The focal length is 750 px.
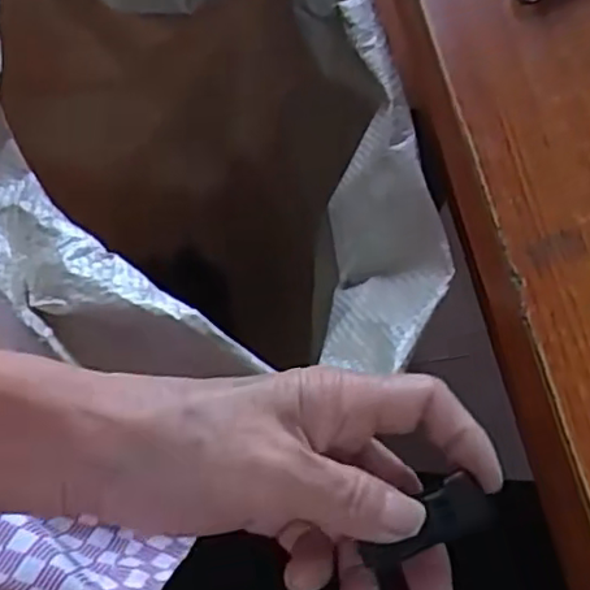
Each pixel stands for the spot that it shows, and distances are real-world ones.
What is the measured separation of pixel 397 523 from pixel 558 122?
0.765ft

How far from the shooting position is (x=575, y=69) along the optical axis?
0.402 metres

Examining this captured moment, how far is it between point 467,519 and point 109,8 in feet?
1.400

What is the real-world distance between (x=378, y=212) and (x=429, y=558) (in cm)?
22.2

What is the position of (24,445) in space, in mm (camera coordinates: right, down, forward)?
(-90, 50, 251)

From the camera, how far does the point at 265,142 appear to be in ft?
2.433

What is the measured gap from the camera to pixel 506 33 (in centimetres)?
40.6

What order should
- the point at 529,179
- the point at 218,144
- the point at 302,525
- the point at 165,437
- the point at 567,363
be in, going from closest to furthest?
1. the point at 165,437
2. the point at 302,525
3. the point at 567,363
4. the point at 529,179
5. the point at 218,144

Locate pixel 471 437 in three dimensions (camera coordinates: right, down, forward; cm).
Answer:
(6.4, 5.2, 27.1)

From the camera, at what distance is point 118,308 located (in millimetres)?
351

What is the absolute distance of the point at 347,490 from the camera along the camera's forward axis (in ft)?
0.822

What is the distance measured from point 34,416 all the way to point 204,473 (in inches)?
2.38

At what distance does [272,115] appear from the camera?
0.710 meters

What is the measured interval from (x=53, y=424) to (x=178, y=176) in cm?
57.5

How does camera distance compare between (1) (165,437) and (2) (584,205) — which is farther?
(2) (584,205)

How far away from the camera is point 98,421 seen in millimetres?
246

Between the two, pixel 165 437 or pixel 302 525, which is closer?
pixel 165 437

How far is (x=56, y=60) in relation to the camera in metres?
0.625

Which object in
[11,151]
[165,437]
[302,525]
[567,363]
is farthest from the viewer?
[11,151]

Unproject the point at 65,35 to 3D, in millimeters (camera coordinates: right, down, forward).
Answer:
(-180, -204, 598)

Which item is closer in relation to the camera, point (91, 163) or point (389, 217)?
point (389, 217)

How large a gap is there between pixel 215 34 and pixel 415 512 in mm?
427

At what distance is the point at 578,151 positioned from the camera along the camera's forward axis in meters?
0.383
